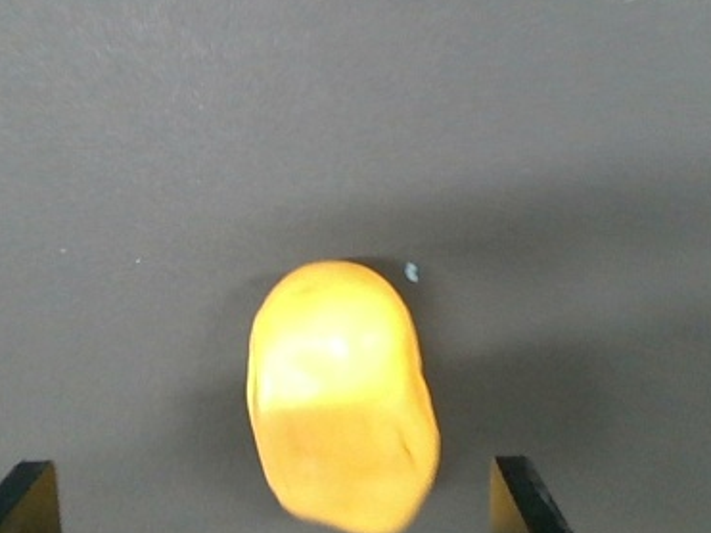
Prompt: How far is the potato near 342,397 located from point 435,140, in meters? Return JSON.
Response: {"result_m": 0.09}

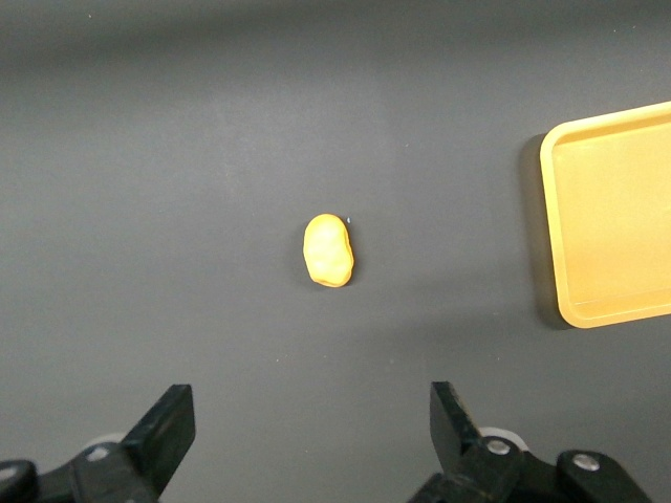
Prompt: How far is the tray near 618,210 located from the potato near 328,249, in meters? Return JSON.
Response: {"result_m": 0.38}

